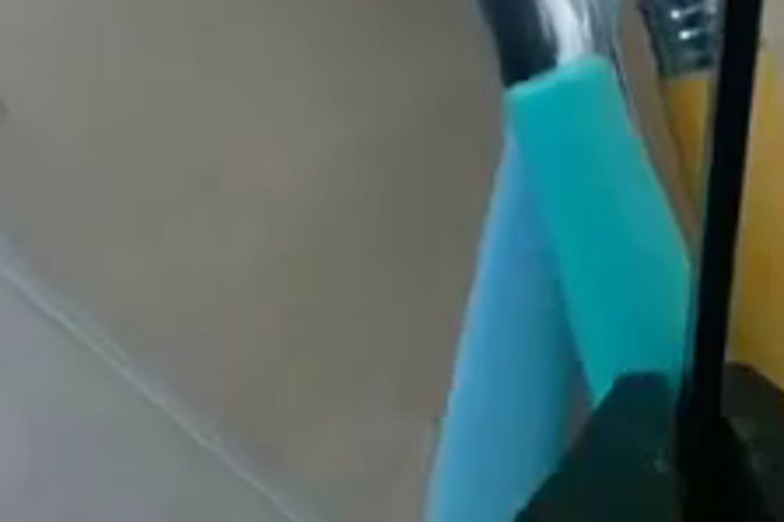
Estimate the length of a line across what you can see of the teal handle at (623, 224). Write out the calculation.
Actual size ≈ 1.2 cm
Edges: (552, 246), (669, 211)
Size in the image = √((669 - 552)² + (246 - 211)²) = 122 px
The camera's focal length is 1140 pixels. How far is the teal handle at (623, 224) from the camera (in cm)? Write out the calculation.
Distance from the camera = focal length · actual size / size in the image = 1140 · 1.2 / 122 = 11.2 cm
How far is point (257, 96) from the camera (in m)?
0.132
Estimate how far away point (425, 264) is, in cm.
13.7
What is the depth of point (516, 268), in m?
0.116
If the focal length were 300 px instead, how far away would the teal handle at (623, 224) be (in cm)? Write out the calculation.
Distance from the camera = focal length · actual size / size in the image = 300 · 1.2 / 122 = 3.0 cm
